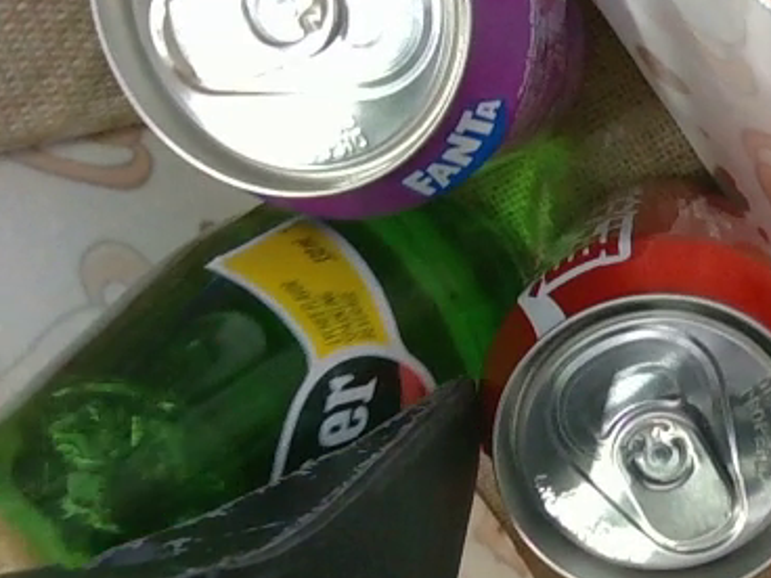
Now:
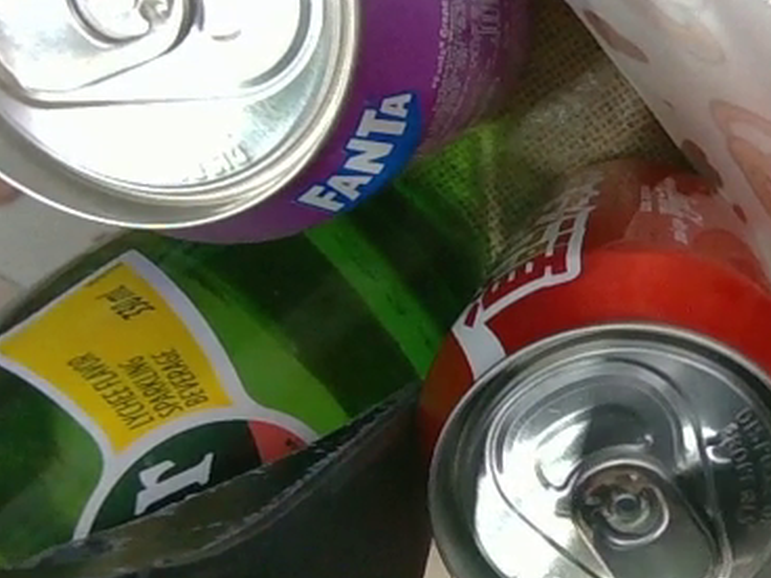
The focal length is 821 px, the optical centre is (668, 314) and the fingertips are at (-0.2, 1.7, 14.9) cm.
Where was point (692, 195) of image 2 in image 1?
[721, 212]
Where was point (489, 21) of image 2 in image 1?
[558, 50]
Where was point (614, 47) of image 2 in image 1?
[661, 80]
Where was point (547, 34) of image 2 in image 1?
[600, 68]
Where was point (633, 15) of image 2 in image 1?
[682, 51]
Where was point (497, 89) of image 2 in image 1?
[556, 110]
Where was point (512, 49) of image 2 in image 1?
[571, 77]
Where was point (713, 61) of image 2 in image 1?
[747, 92]
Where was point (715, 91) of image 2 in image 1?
[747, 119]
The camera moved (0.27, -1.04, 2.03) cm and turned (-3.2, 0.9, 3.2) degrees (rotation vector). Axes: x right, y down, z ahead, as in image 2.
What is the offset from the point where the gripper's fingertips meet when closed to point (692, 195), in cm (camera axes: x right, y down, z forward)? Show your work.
Match in image 1: (721, 212)
Lens distortion: small
With the camera's turn undone = (721, 212) rotated by (3.2, -0.9, -3.2) degrees = (701, 163)
Disparity in y = 163 − 195 = -32 px
Pixels from centre = 163 − 314 = -151 px
Depth = (focal length × move down − pixels from centre × move ahead) ÷ disparity = (821 × (-1.04) − (-151) × 2.03) ÷ (-32) = (-853.84 − (-306.53)) ÷ (-32) = -547.31 ÷ (-32) = 17.1 cm
Right of the camera = (x − centre x) × depth ÷ focal length = (692 − 668) × 17.1 ÷ 821 = 0.5 cm
Down from the camera = (y − centre y) × depth ÷ focal length = (195 − 314) × 17.1 ÷ 821 = -2.5 cm
From the fingertips = (right, down, depth) − fingertips = (0.5, -2.5, 17.1) − (-0.2, 1.7, 14.9) = (0.7, -4.2, 2.2) cm
Would closing now pinch that exact spot? no
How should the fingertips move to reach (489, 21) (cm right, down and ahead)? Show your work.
Match in image 1: (558, 50)
Lens distortion: small
With the camera's turn undone = (558, 50) rotated by (3.2, -0.9, -3.2) degrees = (526, 5)
Disparity in x = 526 − 489 = 37 px
Pixels from centre = 526 − 668 = -142 px
Depth = (focal length × move right − pixels from centre × move ahead) ÷ disparity = (821 × 0.27 − (-142) × 2.03) ÷ 37 = (221.67 − (-288.26)) ÷ 37 = 509.93 ÷ 37 = 13.8 cm
Right of the camera = (x − centre x) × depth ÷ focal length = (489 − 668) × 13.8 ÷ 821 = -3.0 cm
Down from the camera = (y − centre y) × depth ÷ focal length = (21 − 314) × 13.8 ÷ 821 = -4.9 cm
From the fingertips = (right, down, depth) − fingertips = (-3.0, -4.9, 13.8) − (-0.2, 1.7, 14.9) = (-2.8, -6.6, -1.1) cm
Would closing now pinch that exact spot? no
